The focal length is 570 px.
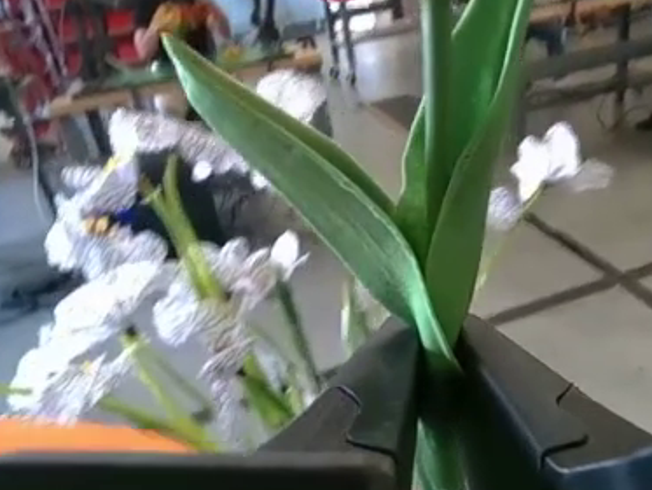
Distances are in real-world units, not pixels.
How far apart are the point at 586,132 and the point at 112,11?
2.94 m

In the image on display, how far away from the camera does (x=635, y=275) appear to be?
208.5 centimetres

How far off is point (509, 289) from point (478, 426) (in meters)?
2.23

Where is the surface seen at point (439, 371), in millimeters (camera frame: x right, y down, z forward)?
(19, 21, 93)

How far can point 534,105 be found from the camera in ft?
11.71

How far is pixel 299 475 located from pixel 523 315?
2142mm

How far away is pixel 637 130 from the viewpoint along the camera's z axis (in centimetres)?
344.0

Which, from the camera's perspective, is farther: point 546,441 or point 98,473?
point 546,441

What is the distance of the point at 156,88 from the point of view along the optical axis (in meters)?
2.68

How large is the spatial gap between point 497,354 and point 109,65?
343.7cm

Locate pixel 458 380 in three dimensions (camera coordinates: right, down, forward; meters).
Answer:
(0.021, 0.021, 0.088)

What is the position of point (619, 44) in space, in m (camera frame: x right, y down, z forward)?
(1.750, -1.195, 3.191)

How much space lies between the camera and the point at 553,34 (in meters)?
3.29

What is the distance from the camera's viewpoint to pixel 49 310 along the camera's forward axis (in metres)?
2.73

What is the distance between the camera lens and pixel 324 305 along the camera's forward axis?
2399mm

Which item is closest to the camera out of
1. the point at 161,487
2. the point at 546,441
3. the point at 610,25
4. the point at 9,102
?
the point at 161,487

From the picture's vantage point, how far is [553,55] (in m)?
3.31

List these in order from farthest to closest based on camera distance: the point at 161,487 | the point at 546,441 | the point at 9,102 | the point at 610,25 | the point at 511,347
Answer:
the point at 610,25, the point at 9,102, the point at 511,347, the point at 546,441, the point at 161,487

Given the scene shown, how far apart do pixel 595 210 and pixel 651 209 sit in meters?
0.25

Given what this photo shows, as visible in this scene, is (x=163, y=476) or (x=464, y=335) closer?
(x=163, y=476)

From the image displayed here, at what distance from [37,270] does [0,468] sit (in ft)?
10.67

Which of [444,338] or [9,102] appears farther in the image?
[9,102]

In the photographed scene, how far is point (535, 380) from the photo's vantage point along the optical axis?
0.241 feet
